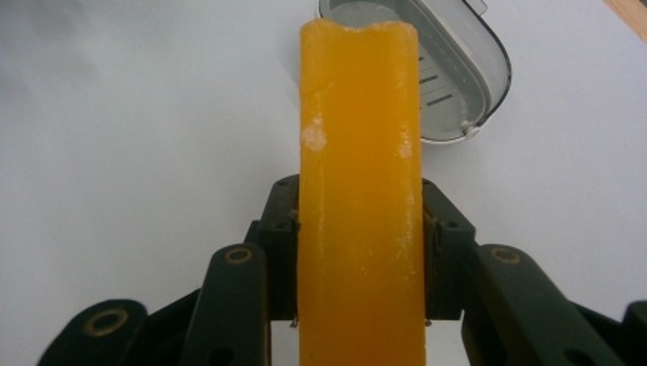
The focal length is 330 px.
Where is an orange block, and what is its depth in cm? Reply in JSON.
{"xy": [360, 278], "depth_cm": 7.6}
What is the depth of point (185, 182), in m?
0.220
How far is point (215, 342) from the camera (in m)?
0.050
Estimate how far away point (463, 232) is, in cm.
7.4
